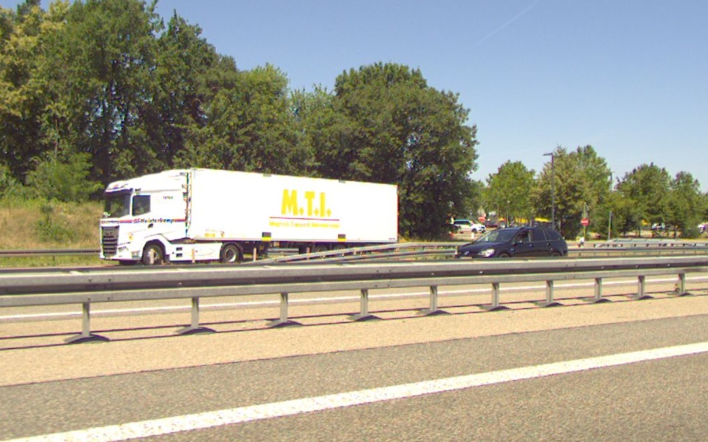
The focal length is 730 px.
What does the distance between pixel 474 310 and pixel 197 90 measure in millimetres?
50211

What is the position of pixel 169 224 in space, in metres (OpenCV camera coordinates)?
(-7.95, 0.13, 30.52)

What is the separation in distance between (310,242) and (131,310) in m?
26.5

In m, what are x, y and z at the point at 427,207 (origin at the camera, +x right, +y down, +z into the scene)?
(5.75, -1.09, 60.94)

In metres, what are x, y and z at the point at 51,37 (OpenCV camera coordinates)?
(-19.63, -11.47, 44.77)

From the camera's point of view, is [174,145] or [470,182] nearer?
[174,145]

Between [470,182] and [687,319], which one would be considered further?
[470,182]

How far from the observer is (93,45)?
141ft

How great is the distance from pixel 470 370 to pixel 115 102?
49.7 meters

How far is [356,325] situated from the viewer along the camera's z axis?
29.4 ft

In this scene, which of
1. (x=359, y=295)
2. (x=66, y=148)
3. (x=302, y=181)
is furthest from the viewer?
(x=66, y=148)

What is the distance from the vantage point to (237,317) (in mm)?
9235

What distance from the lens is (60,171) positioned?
4105 centimetres

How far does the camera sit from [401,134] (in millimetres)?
61147

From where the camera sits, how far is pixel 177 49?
166ft

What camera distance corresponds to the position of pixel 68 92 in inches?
1709

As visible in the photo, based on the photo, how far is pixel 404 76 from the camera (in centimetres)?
6554

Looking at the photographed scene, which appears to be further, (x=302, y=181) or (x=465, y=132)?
(x=465, y=132)

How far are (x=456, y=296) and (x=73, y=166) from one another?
110 feet

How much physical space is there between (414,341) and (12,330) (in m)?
4.47

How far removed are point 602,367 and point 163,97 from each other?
51.4 meters

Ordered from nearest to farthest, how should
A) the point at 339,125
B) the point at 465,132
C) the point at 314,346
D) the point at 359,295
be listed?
the point at 314,346
the point at 359,295
the point at 339,125
the point at 465,132

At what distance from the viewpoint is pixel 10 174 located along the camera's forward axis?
48.0 m
